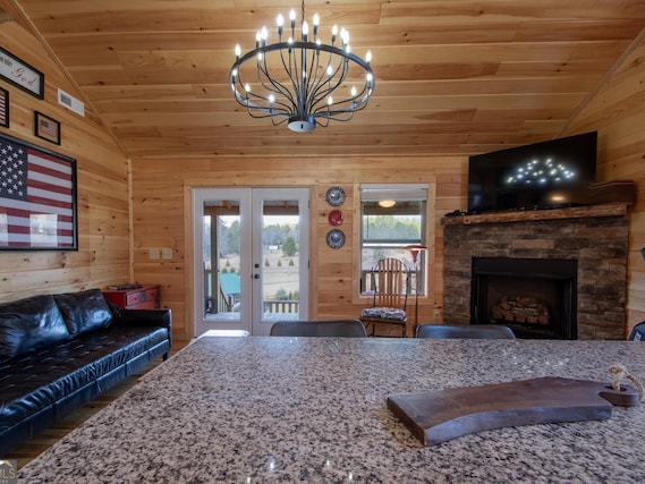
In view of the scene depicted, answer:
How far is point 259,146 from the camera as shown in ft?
13.0

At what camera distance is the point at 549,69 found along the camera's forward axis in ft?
10.0

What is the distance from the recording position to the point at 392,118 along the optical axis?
3.56 meters

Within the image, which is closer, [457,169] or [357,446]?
[357,446]

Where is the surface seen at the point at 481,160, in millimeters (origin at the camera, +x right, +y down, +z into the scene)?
(1886, -975, 3867)

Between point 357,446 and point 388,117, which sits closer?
point 357,446

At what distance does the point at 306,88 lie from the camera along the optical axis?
5.73 feet

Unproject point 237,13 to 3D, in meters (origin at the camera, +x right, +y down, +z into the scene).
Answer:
(-0.71, -1.90, 2.58)

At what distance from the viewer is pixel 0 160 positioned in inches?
91.4

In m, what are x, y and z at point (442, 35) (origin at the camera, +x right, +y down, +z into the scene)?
(1.03, -1.77, 2.77)

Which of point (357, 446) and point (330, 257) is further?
point (330, 257)

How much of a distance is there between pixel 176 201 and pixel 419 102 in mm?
3202

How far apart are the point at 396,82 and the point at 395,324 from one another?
2.62 meters

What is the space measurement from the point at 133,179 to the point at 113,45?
174 centimetres

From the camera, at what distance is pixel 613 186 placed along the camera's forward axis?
289 cm

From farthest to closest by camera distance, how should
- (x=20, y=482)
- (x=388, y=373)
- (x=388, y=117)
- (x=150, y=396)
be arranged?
(x=388, y=117), (x=388, y=373), (x=150, y=396), (x=20, y=482)

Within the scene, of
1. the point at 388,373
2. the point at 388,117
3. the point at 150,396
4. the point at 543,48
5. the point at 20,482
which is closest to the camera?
the point at 20,482

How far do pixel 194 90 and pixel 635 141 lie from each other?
13.7ft

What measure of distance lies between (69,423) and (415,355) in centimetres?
249

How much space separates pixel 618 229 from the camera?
298 centimetres

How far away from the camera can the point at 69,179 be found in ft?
9.95

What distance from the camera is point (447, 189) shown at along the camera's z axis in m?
4.14

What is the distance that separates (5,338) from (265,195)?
2838mm
